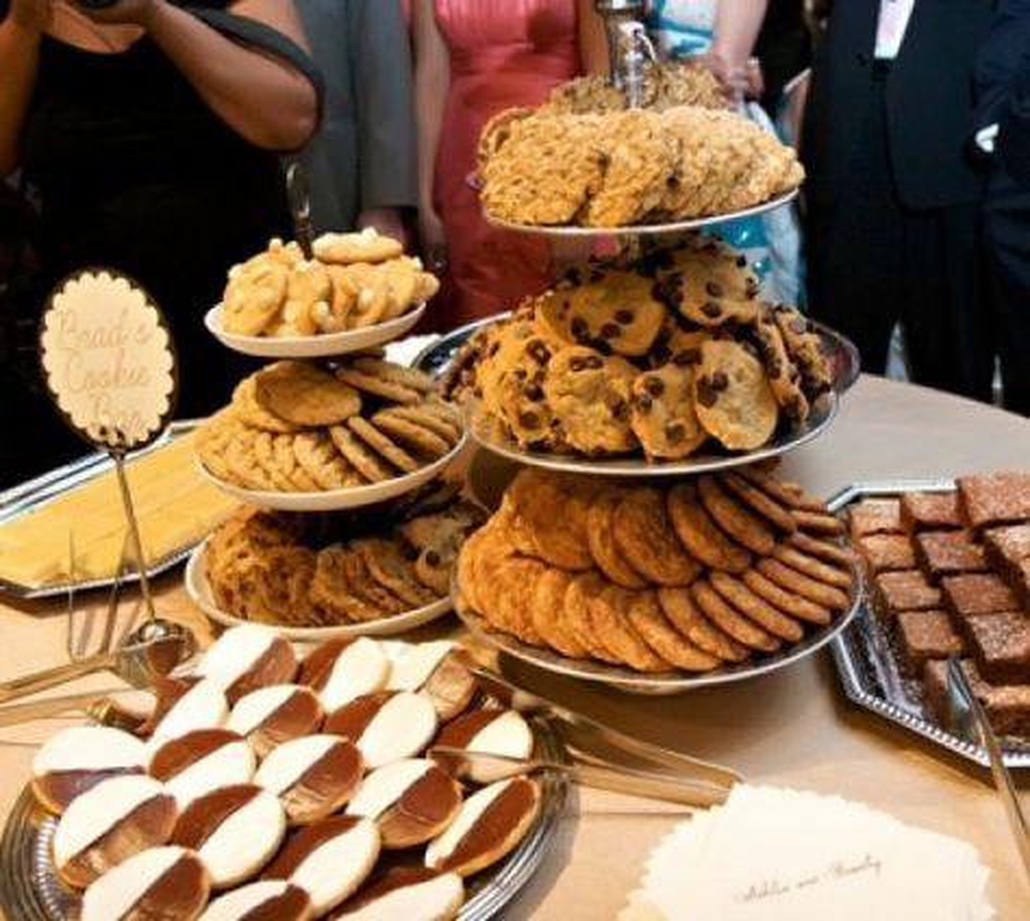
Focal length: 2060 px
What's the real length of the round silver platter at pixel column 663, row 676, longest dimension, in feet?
roughly 1 ft
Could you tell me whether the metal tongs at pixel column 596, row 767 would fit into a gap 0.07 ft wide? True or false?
false
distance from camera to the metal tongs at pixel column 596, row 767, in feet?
roughly 5 ft
